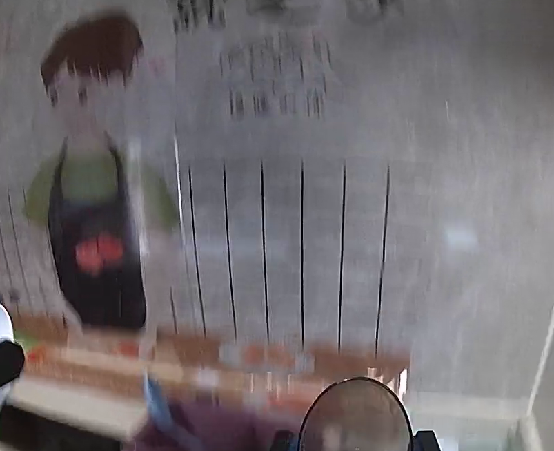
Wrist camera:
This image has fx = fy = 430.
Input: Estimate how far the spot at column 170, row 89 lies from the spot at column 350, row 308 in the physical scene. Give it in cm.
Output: 30.4 cm
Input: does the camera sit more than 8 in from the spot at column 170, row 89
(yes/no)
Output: yes
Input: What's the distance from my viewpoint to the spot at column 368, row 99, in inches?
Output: 14.8 in
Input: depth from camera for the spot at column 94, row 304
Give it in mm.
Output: 542 mm
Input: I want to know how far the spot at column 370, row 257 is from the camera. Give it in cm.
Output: 41.1 cm
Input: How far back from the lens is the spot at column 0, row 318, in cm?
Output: 17.4 cm
